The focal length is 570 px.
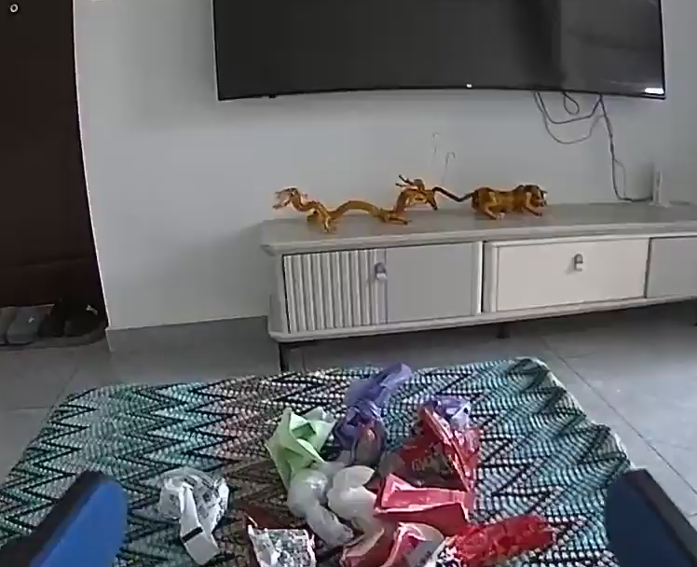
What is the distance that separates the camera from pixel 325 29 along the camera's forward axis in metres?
1.650

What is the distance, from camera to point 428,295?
169.7 cm

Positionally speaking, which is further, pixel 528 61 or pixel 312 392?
pixel 528 61

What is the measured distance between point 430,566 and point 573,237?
5.055ft

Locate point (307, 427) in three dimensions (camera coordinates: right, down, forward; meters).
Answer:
(-0.035, 0.122, 0.476)

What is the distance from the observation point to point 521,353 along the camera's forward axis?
1766 mm

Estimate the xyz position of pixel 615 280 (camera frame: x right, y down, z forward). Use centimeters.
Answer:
(88.6, -1.6, 176.2)

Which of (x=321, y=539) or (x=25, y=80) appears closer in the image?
(x=321, y=539)

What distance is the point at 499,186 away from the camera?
1908 millimetres

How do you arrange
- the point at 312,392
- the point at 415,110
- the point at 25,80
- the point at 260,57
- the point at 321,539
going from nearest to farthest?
the point at 321,539 < the point at 312,392 < the point at 260,57 < the point at 415,110 < the point at 25,80

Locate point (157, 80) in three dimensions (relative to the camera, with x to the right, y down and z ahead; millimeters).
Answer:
(-615, -656, 1698)

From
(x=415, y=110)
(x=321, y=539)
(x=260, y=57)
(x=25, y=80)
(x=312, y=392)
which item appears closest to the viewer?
(x=321, y=539)

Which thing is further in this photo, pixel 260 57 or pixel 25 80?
pixel 25 80

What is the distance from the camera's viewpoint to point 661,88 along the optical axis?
5.970 feet

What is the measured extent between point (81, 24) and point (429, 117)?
3.970ft

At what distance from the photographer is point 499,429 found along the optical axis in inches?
20.84

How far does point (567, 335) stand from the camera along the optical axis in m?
1.884

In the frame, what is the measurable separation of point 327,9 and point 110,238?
1033mm

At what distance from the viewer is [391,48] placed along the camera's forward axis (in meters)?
1.695

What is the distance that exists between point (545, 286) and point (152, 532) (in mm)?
1555

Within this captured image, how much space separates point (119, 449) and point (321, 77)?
4.676 ft

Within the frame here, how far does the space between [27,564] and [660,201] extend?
2297 millimetres

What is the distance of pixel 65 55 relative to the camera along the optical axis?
2155 millimetres
